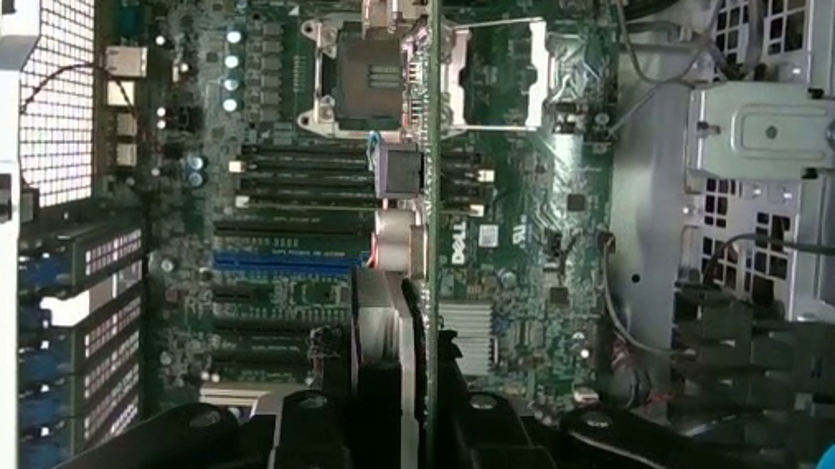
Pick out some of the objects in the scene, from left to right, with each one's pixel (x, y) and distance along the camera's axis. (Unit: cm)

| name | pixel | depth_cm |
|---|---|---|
| blue plastic part | [33, 319] | 28.9 |
| blue plastic part | [38, 273] | 28.4 |
| blue plastic part | [47, 408] | 28.6 |
| blue plastic part | [53, 362] | 28.7 |
| blue plastic part | [261, 263] | 40.0 |

